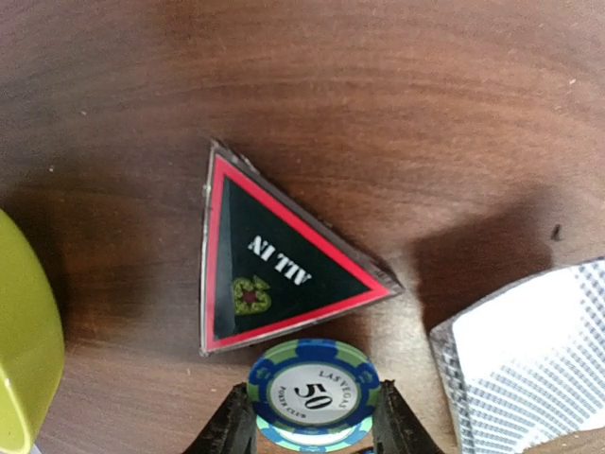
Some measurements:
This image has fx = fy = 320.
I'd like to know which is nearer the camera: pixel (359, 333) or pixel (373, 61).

pixel (373, 61)

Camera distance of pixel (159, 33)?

80 millimetres

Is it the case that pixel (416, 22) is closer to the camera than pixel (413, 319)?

yep

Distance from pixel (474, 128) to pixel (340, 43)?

48 millimetres

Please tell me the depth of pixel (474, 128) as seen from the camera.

86 millimetres

